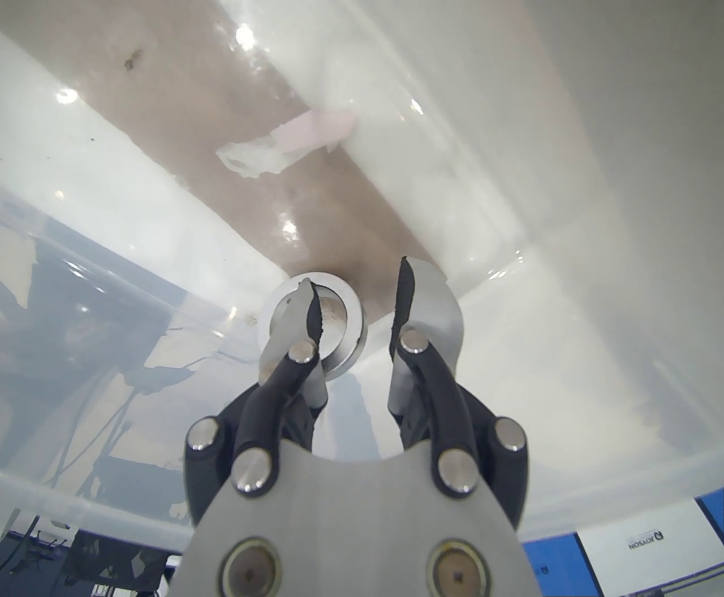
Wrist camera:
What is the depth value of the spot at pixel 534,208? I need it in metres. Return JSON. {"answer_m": 0.111}
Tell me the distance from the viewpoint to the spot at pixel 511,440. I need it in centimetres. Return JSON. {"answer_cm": 6.6}
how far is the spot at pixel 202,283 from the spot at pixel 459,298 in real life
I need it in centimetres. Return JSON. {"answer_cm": 13.1}
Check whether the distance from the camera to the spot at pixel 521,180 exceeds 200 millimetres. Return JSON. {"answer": false}
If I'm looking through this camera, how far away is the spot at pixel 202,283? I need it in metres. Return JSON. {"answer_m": 0.134}
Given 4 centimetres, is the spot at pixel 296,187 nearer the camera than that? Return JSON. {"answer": false}
